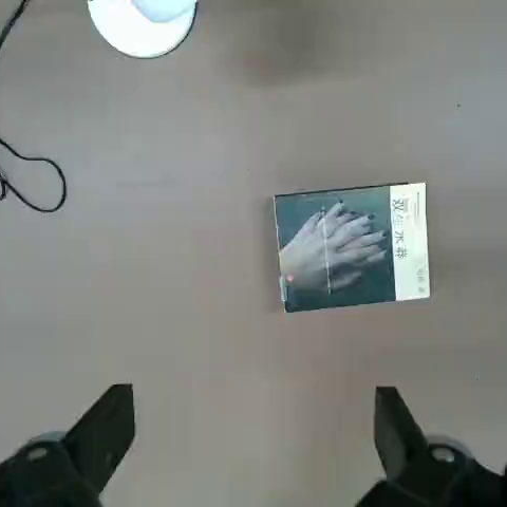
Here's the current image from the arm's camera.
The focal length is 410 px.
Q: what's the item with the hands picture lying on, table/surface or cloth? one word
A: Surface
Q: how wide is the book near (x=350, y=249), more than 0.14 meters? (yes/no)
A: yes
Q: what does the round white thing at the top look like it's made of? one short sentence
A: It looks like it's made of smooth plastic.
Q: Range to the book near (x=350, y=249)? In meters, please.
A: The distance from the camera to the book near (x=350, y=249) is 0.57 meters.
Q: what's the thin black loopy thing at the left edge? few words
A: a black cable
